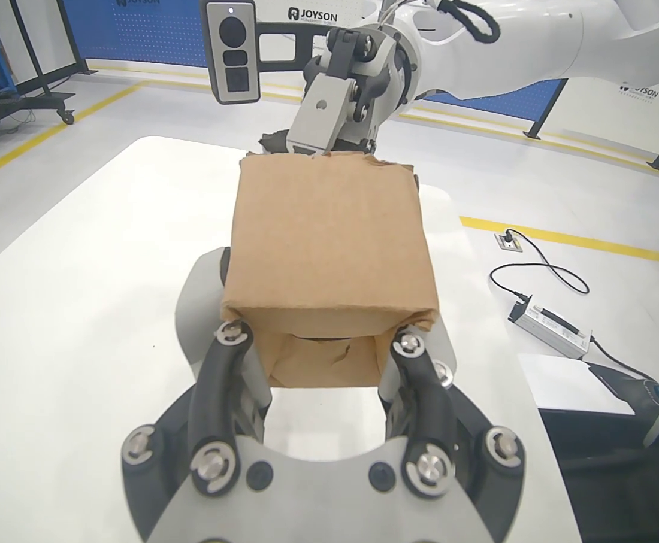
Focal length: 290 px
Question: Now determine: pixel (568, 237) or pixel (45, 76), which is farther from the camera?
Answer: pixel (45, 76)

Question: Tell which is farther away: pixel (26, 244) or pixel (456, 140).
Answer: pixel (456, 140)

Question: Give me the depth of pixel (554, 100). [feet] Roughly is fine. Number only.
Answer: 8

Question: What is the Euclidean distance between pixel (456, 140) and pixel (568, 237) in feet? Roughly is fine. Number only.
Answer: 4

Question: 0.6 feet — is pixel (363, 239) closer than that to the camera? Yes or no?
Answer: Yes.

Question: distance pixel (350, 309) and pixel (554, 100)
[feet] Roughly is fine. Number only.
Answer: 12

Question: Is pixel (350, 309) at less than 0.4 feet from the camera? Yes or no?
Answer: Yes.

